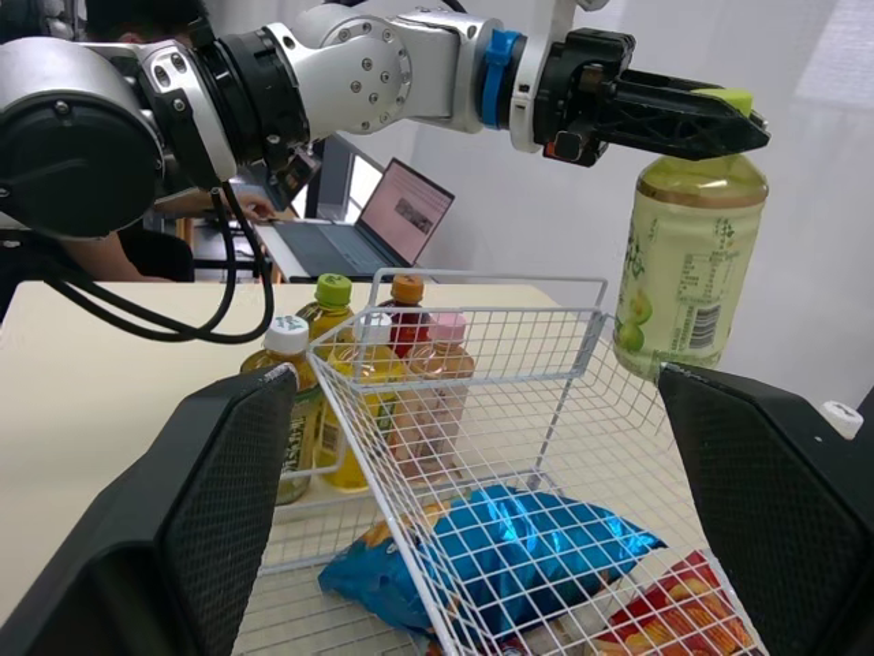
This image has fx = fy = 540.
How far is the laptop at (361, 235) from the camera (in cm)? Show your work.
Actual size ~ 31.0 cm
Edges: (304, 268), (443, 190)
Apparent size = sqrt((443 - 304)**2 + (268 - 190)**2) = 159 px
Depth = focal length * actual size / apparent size = 540 * 31.0 / 159 = 105.3 cm
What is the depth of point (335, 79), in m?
0.258
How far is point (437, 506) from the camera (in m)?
0.312
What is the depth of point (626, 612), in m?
0.272
